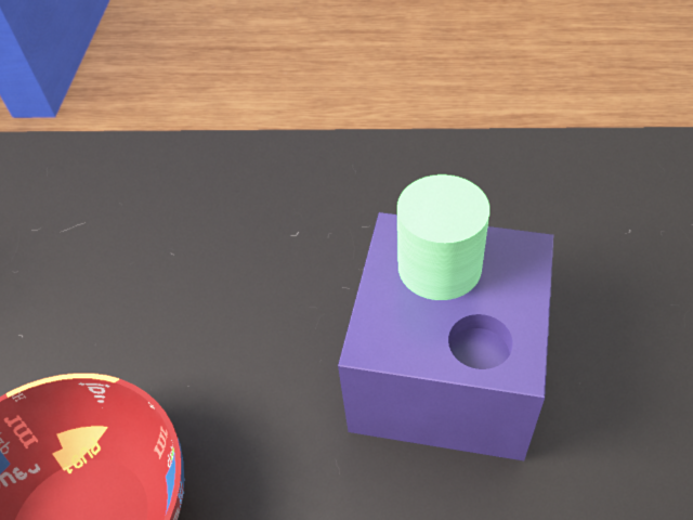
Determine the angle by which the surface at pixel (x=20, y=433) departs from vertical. ~30 deg
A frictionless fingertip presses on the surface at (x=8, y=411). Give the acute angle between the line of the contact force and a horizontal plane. ~10 deg
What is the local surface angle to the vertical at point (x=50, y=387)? ~7 deg
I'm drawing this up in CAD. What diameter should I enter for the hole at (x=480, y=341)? ~2.8 cm
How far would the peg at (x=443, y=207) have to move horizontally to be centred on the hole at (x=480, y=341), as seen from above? ~4.4 cm
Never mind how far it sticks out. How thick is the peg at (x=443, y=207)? ~3.9 cm
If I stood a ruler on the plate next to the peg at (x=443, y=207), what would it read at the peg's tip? ~4.0 cm
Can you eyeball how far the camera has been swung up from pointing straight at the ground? ~39 deg
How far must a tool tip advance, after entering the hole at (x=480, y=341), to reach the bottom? ~1.1 cm
